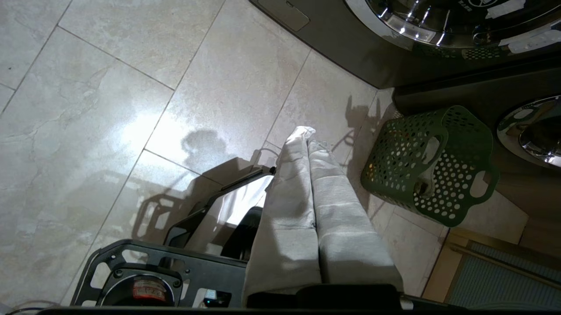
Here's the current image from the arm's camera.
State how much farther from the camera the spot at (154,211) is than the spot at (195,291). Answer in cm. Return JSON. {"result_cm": 49.0}
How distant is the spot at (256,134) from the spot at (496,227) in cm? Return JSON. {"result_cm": 147.6}
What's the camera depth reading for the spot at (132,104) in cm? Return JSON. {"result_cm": 88.3}
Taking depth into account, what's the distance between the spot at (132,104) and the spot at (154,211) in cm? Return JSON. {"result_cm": 34.6}
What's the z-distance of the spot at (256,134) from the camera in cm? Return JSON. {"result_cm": 102.4}
